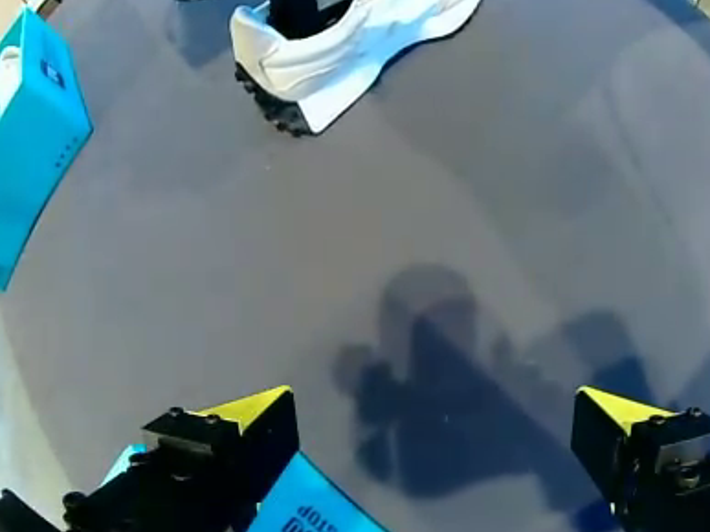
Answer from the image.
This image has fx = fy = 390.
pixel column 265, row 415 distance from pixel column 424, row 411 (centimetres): 19.4
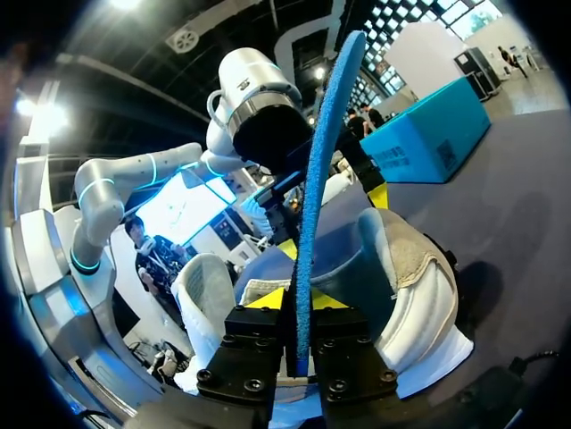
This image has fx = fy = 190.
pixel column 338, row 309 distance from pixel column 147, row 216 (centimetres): 220.7
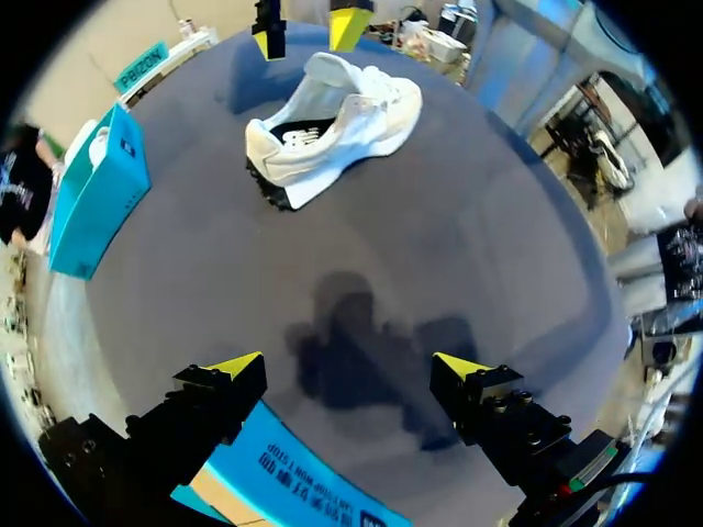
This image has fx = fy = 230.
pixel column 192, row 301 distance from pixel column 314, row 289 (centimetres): 18.1
